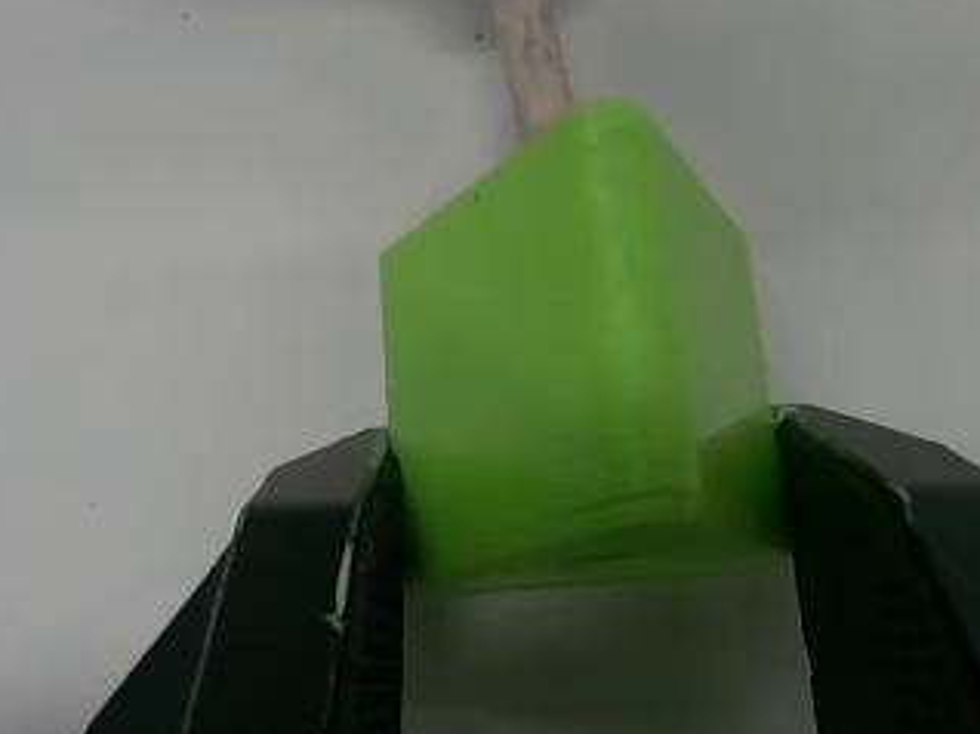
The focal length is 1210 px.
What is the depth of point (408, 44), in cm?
11.5
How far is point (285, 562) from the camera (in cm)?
7.2
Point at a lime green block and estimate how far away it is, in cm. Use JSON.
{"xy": [574, 331], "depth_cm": 8.0}
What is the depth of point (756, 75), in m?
0.114
